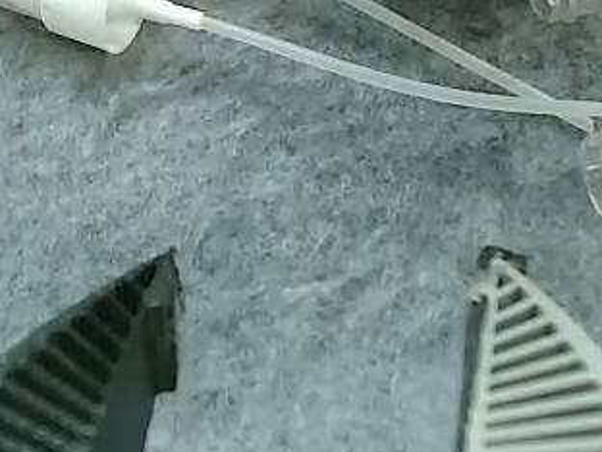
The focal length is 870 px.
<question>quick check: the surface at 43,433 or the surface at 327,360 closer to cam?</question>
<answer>surface at 43,433</answer>
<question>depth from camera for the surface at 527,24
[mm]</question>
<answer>195</answer>
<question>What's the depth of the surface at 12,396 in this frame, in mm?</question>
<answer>102</answer>
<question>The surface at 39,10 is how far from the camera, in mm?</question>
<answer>185</answer>
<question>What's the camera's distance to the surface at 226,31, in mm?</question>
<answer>188</answer>
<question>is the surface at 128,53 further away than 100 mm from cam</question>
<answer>yes</answer>
